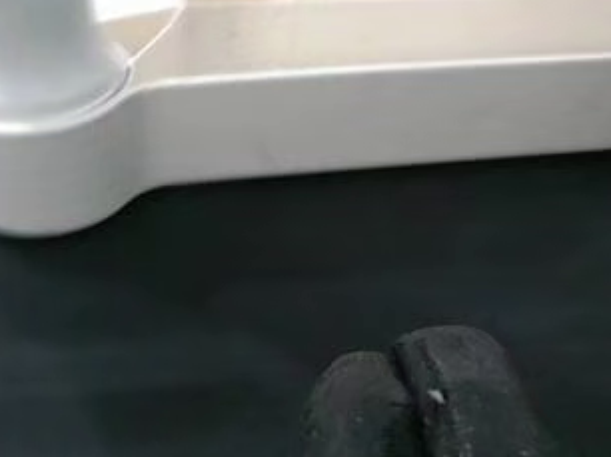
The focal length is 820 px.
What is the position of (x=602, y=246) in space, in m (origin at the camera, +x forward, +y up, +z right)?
(0.247, -0.006, 0.092)

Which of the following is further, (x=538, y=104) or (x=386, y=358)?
(x=538, y=104)

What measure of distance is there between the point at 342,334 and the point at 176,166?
0.253ft

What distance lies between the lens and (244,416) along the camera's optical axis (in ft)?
0.64

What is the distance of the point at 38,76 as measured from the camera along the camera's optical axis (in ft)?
0.73

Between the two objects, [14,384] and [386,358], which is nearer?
[386,358]

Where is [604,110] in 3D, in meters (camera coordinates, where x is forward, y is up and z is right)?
(0.264, 0.039, 0.098)

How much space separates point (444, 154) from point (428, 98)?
2.4cm

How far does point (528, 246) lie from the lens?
0.24 m

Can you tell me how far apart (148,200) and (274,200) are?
0.04m

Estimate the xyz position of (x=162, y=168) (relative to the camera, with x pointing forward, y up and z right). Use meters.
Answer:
(0.254, 0.018, -0.043)

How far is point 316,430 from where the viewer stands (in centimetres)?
7.3

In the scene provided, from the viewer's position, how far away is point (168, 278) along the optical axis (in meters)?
0.23

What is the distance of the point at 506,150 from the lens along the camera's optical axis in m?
0.27

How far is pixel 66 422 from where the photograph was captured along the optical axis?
19.1 centimetres

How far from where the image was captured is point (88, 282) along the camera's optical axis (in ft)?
0.74

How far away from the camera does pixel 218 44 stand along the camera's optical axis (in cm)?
25.2

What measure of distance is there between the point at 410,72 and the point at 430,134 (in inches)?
1.02

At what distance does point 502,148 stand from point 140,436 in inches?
5.89
